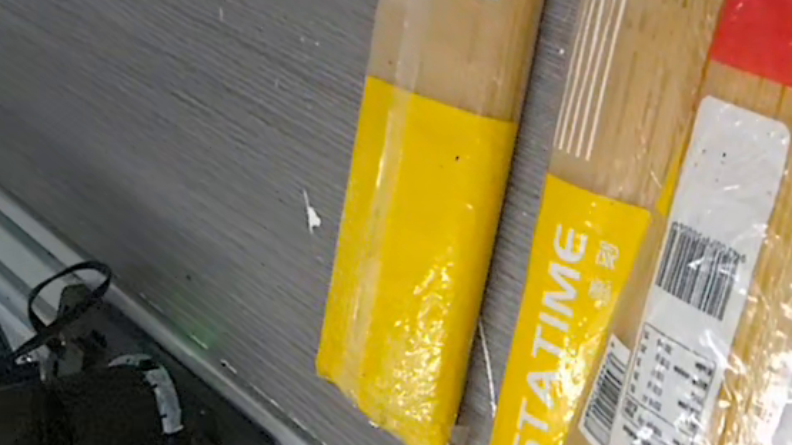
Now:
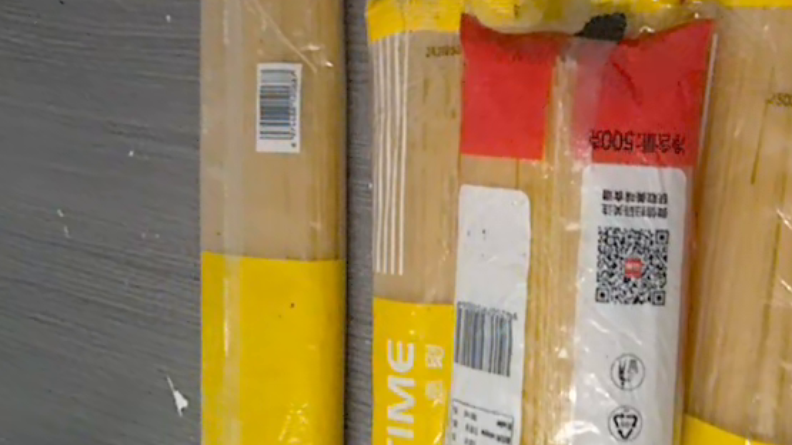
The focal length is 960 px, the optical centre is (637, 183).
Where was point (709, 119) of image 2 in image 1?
out of view
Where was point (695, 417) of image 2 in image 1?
out of view
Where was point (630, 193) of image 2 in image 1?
out of view
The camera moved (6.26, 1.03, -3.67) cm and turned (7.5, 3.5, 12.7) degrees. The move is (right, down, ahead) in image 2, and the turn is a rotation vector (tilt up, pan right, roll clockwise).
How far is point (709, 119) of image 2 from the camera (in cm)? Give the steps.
Match in image 1: out of view, so can't triangulate
Estimated depth ≈ 31.7 cm
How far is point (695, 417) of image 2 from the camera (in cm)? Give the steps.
Match in image 1: out of view, so can't triangulate
Estimated depth ≈ 31.8 cm
